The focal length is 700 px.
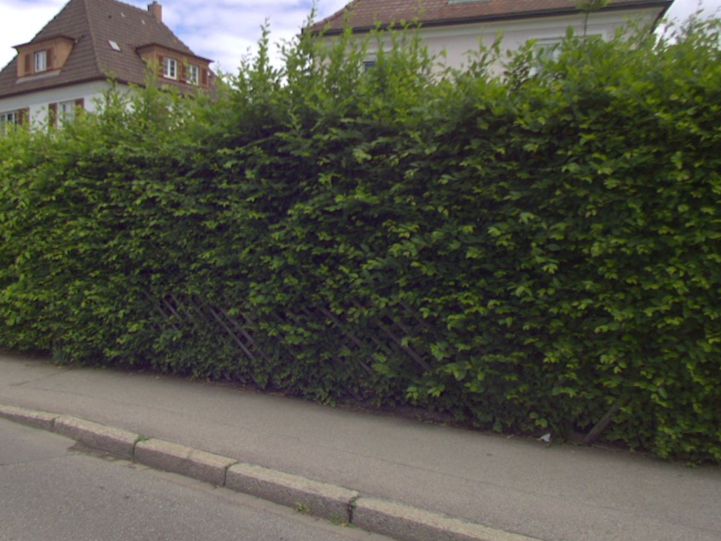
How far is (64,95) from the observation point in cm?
2757

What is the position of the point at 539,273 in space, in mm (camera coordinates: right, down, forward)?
(1268, 14, 5424)

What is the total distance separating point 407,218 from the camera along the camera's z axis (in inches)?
231

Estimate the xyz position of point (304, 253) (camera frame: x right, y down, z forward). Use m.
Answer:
(-0.51, -0.14, 6.29)

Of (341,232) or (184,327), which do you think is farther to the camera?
(184,327)

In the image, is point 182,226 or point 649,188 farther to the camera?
point 182,226

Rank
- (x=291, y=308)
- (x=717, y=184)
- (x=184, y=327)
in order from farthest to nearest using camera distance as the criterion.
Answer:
(x=184, y=327) → (x=291, y=308) → (x=717, y=184)

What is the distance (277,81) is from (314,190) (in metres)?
1.26

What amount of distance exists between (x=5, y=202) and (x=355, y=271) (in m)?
5.59

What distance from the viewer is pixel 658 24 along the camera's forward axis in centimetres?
498

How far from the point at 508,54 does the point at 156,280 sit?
4196 millimetres

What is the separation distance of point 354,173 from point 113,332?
356 cm

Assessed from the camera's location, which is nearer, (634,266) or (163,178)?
(634,266)

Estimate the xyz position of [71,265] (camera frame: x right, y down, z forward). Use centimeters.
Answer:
(-342, -4, 791)

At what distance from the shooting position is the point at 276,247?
6.36 m

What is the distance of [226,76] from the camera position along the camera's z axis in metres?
6.61

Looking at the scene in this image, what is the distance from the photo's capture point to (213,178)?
275 inches

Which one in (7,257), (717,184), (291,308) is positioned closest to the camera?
(717,184)

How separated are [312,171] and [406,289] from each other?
1.35 m

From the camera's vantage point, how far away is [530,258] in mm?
5365

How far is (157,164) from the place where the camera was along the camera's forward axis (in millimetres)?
7443

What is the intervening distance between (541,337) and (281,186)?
252 centimetres

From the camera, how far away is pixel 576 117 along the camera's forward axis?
202 inches
